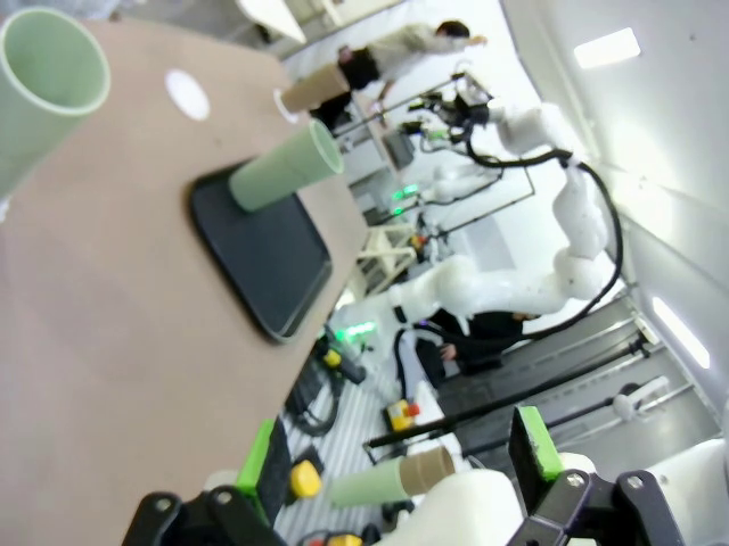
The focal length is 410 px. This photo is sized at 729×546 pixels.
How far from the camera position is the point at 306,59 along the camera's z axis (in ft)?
8.300

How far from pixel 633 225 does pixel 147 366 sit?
440.1 cm

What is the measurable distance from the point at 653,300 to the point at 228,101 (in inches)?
179.23

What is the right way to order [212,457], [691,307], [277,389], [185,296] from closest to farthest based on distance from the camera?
1. [212,457]
2. [185,296]
3. [277,389]
4. [691,307]

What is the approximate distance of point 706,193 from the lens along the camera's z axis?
6.564ft

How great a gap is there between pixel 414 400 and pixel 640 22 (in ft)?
8.287

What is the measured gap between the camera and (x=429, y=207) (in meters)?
2.445

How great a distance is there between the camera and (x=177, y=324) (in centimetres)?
40.7

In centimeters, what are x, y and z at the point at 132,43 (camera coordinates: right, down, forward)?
(-33.8, -34.2, 46.2)

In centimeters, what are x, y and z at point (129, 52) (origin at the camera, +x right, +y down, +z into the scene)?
(-33.3, -31.9, 45.1)

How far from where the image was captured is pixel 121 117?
414 mm

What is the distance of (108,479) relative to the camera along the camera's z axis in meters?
0.258

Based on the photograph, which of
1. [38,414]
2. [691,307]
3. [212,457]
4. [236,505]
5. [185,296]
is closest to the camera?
[236,505]

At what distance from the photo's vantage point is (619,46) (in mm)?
2176

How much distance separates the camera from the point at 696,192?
6.964 ft

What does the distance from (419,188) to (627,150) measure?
2160 millimetres

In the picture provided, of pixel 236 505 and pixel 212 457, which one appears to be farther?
pixel 212 457

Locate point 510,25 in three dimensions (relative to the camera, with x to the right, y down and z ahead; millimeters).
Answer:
(1382, -2431, 3269)

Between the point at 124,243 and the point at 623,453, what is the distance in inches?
128.04

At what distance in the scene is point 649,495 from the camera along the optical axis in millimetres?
75

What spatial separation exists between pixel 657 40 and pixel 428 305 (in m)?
2.257

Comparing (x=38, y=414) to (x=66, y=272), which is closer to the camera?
(x=38, y=414)

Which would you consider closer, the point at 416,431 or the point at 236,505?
the point at 236,505
